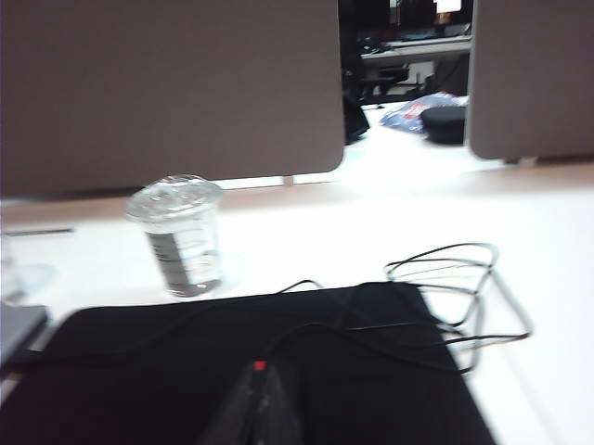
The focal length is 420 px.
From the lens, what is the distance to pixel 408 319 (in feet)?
1.252

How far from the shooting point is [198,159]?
2.417ft

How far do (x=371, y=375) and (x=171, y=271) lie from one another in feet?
0.728

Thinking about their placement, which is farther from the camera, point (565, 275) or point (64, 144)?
point (64, 144)

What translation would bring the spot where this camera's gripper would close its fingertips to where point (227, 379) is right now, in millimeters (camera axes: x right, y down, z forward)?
(-49, 87, 236)

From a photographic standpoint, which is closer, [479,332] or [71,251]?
[479,332]

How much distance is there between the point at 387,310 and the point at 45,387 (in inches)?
11.71

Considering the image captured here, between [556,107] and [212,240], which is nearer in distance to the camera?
[212,240]

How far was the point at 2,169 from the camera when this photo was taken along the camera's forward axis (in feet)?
2.441

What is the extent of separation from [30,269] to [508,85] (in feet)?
2.450

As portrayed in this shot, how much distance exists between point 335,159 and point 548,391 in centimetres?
50.7

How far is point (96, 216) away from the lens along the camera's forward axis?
706 mm

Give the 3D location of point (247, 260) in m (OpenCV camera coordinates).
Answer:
(-0.068, 0.049, 0.519)

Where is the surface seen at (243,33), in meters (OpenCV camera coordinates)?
(-0.089, -0.285, 0.643)

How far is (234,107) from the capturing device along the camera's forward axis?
2.276ft

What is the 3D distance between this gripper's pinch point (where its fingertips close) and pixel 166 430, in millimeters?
241

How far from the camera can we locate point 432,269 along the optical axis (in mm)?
464

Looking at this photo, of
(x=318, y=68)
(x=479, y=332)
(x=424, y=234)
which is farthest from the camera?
(x=318, y=68)

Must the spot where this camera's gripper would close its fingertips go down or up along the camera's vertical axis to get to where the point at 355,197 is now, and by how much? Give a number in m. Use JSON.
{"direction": "up", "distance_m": 0.077}

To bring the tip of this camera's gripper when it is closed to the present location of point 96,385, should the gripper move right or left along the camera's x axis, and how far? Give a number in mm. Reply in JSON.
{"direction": "left", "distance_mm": 156}

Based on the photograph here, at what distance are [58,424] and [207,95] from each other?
516 millimetres

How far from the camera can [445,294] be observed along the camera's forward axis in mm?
419

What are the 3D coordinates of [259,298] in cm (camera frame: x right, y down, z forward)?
(-4.4, 8.0, 43.3)

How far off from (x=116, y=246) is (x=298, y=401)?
0.395 meters

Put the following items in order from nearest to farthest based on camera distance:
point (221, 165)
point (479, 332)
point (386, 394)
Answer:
point (386, 394) < point (479, 332) < point (221, 165)

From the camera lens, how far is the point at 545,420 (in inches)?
10.95

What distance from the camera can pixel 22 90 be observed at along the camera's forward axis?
0.681 m
